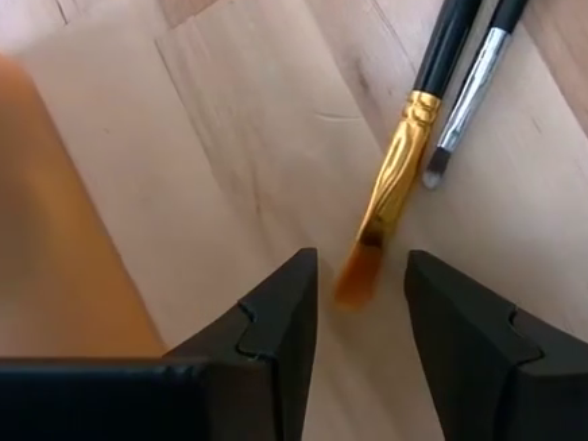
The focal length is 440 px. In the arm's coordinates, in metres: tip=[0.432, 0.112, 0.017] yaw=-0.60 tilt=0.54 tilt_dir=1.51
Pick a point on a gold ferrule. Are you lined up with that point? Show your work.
Gold ferrule: at (399, 169)
Where the gripper would land: (366, 278)
Gap right in the picture ≈ 0.009 m
Gap up in the picture ≈ 0.026 m
Picture right, in the arm's axes = (cos(yaw), sin(yaw)) = (cos(-0.60), sin(-0.60)) = (0.825, -0.565)
Picture up, in the arm's axes = (-sin(yaw), cos(yaw)) = (0.565, 0.825)
Move = gap right × picture right + gap up × picture up = 0.009 × (0.825, -0.565) + 0.026 × (0.565, 0.825) = (0.022, 0.016) m
Goal = tip + move = (0.432, 0.112) + (0.022, 0.016) = (0.454, 0.128) m
Distance to move = √(0.022² + 0.016²) = 0.027 m
Lined up (within 0.02 m)? 0.027 ≥ 0.02, so no
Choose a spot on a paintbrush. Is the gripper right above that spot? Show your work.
Paintbrush: at (463, 2)
Where the gripper would land: (366, 278)
Gap right in the picture ≈ 0.026 m
Gap up in the picture ≈ 0.064 m
Picture right, in the arm's axes = (cos(yaw), sin(yaw)) = (cos(-0.60), sin(-0.60)) = (0.825, -0.565)
Picture up, in the arm's axes = (-sin(yaw), cos(yaw)) = (0.565, 0.825)
Move = gap right × picture right + gap up × picture up = 0.026 × (0.825, -0.565) + 0.064 × (0.565, 0.825) = (0.058, 0.038) m
Goal = tip + move = (0.432, 0.112) + (0.058, 0.038) = (0.490, 0.150) m
Distance to move = √(0.058² + 0.038²) = 0.069 m
Lined up (within 0.02 m)? 0.069 ≥ 0.02, so no
